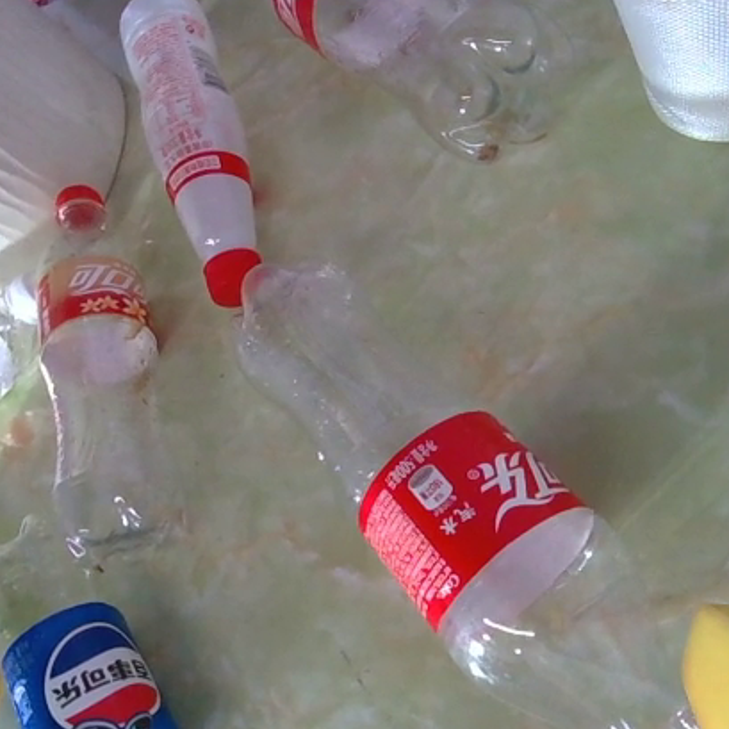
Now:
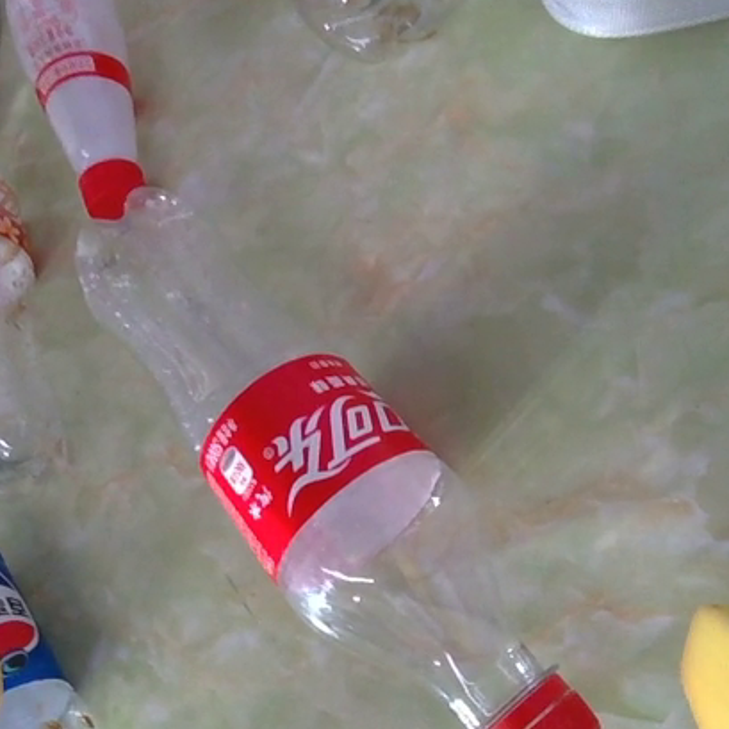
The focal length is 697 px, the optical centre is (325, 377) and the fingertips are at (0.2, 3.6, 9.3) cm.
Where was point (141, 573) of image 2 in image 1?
[257, 642]
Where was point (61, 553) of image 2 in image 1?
[179, 618]
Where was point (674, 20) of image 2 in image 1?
out of view
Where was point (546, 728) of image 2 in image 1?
out of view
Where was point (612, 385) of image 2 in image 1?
out of view
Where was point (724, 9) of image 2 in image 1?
out of view
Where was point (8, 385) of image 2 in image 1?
[135, 457]
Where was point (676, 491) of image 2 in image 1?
out of view
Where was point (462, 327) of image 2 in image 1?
[576, 419]
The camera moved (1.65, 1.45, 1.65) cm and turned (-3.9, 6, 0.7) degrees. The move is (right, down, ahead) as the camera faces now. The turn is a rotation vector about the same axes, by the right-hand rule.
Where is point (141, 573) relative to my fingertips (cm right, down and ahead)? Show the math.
In image 1: (257, 642)
Lens distortion: small
Without the rotation = (257, 642) rotated by (3.9, -6, -0.7) degrees = (188, 594)
Disparity in x = 188 - 141 = 47 px
Pixels from centre = 188 - 325 = -137 px
Depth = (focal length · move right - pixels from centre · move ahead) / disparity = (697 · 1.65 - (-137) · 1.65) / 47 = (1150.05 - (-226.05)) / 47 = 1376.1 / 47 = 29.3 cm
Right of the camera = (x - centre x) · depth / focal length = (141 - 325) · 29.3 / 697 = -7.7 cm
Down from the camera = (y - centre y) · depth / focal length = (573 - 377) · 29.3 / 697 = 8.2 cm
From the fingertips = (right, down, depth) - fingertips = (-7.7, 8.2, 29.3) - (0.2, 3.6, 9.3) = (-7.9, 4.6, 20.0) cm
Between the fingers? no
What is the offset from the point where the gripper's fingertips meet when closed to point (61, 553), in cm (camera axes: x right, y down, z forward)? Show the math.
In image 1: (179, 618)
Lens distortion: small
Without the rotation = (179, 618) rotated by (3.9, -6, -0.7) degrees = (108, 574)
Disparity in x = 108 - 61 = 47 px
Pixels from centre = 108 - 325 = -217 px
Depth = (focal length · move right - pixels from centre · move ahead) / disparity = (697 · 1.65 - (-217) · 1.65) / 47 = (1150.05 - (-358.05)) / 47 = 1508.1 / 47 = 32.1 cm
Right of the camera ≈ -12.3 cm
Down from the camera ≈ 8.2 cm
From the fingertips = (right, down, depth) - fingertips = (-12.3, 8.2, 32.1) - (0.2, 3.6, 9.3) = (-12.5, 4.6, 22.8) cm
Between the fingers? no
